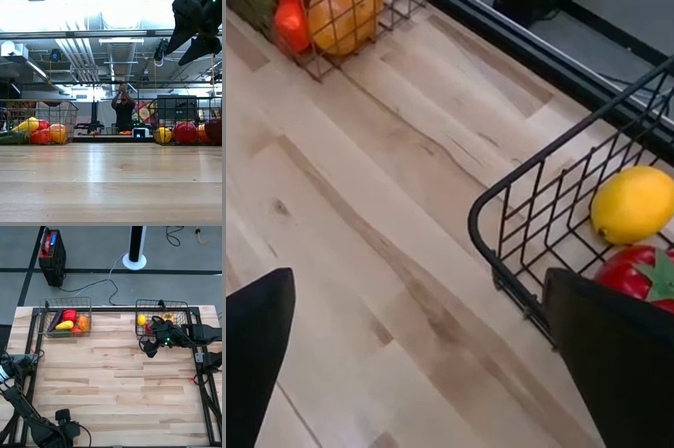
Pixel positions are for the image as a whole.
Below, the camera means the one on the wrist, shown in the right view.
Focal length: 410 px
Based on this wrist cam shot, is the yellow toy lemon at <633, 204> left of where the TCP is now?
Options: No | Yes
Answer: No
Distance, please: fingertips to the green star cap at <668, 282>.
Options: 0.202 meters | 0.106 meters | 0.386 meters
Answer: 0.202 meters
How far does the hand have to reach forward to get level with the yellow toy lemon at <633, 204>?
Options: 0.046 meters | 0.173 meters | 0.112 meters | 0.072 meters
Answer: 0.173 meters
